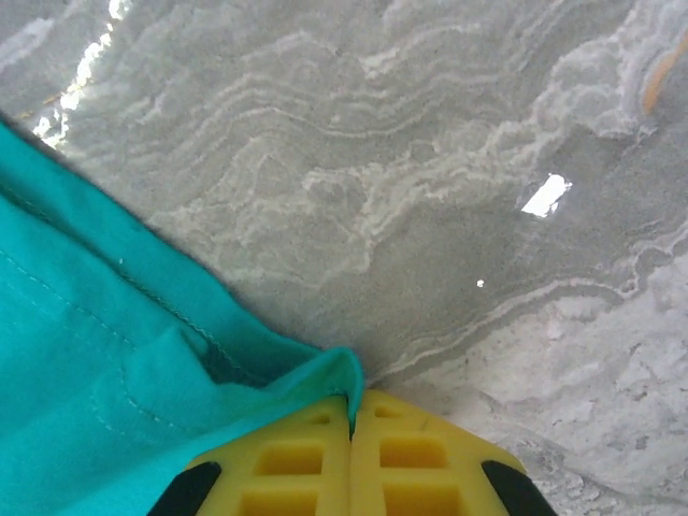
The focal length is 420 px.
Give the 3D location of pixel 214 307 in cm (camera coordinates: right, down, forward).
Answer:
(-2.7, 1.0, 8.8)

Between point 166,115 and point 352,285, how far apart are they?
0.159 feet

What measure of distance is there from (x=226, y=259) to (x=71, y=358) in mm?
44

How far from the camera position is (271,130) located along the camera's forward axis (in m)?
0.078

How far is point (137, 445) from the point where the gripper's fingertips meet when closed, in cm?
5.1

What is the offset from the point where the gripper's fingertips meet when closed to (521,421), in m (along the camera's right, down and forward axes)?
(0.039, 0.002, 0.001)

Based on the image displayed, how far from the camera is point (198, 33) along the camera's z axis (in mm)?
74

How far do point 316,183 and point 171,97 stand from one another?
31 mm

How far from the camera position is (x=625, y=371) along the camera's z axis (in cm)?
9.0

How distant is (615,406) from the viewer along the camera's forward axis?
9.3 cm

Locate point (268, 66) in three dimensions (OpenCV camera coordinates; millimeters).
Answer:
(-14, -35, 75)

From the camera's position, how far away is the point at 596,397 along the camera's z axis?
0.092 metres

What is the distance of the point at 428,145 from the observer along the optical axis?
78mm

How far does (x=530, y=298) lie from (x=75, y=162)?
9.5cm

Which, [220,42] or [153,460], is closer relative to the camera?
[220,42]

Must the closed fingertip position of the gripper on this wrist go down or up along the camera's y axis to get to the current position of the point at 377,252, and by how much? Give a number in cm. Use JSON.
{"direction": "up", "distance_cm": 3.7}

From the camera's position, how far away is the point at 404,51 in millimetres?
74

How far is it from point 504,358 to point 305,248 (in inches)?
1.91

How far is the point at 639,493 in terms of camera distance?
0.324 feet

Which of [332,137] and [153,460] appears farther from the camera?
[153,460]

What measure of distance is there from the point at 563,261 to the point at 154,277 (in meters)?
0.083

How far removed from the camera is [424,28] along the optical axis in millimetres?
73

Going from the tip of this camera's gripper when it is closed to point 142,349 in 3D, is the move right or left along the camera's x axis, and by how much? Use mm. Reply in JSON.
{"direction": "left", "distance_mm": 46}

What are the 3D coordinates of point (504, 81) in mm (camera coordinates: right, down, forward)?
(29, -32, 75)
